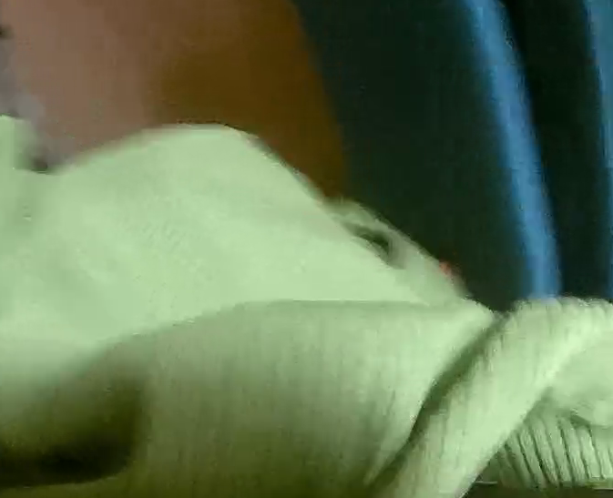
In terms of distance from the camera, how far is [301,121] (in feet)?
1.190

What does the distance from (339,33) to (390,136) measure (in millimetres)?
49

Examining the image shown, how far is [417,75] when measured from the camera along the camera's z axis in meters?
0.252

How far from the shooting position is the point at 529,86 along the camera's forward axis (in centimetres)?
23.2

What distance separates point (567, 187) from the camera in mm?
247

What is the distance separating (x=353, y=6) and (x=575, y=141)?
0.318 feet

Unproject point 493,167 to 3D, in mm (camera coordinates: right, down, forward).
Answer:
(73, -31, 255)

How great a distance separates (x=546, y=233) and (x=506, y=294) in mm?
37

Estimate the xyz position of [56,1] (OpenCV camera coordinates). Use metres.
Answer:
(-0.158, -0.166, 0.406)

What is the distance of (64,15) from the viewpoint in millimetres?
411

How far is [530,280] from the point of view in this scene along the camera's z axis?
0.279m

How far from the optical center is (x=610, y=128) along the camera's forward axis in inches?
8.60

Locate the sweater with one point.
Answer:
(147, 280)

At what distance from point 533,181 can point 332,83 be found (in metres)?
0.096

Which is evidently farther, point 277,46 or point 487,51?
point 277,46

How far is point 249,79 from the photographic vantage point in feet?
1.205

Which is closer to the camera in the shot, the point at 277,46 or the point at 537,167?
the point at 537,167
